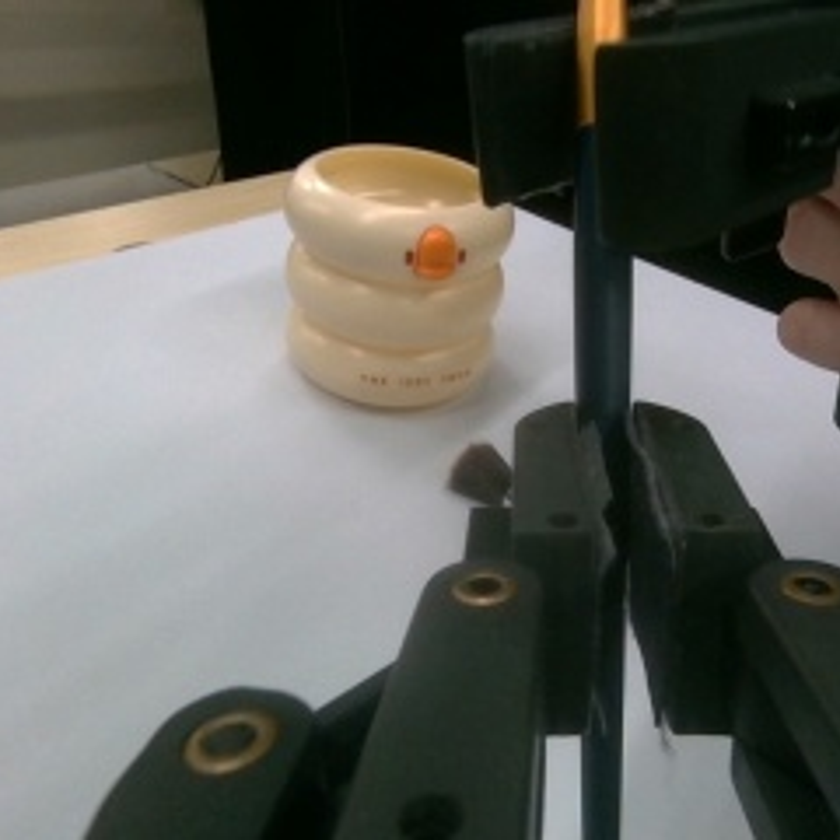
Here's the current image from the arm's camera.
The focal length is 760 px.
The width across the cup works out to 9.6 cm.
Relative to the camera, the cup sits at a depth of 31.3 cm.
